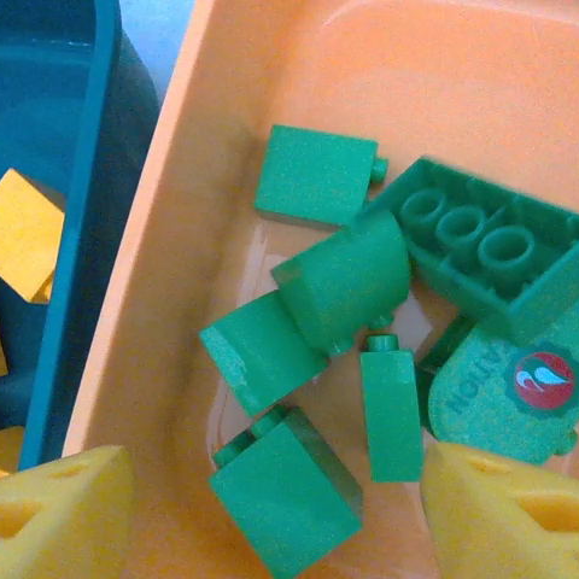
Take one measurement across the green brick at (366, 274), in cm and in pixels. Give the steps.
Real size: about 3.8 cm
Opposite edges: (294, 319), (406, 250)
Apparent size = sqrt((406 - 294)^2 + (319 - 250)^2) = 132 px
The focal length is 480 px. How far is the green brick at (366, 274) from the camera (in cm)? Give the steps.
Distance from the camera = focal length * real size / apparent size = 480 * 3.8 / 132 = 13.8 cm
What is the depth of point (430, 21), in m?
0.17
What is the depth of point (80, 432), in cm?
11.6
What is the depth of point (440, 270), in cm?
12.8
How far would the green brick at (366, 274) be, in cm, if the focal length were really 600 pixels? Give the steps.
Distance from the camera = focal length * real size / apparent size = 600 * 3.8 / 132 = 17.3 cm
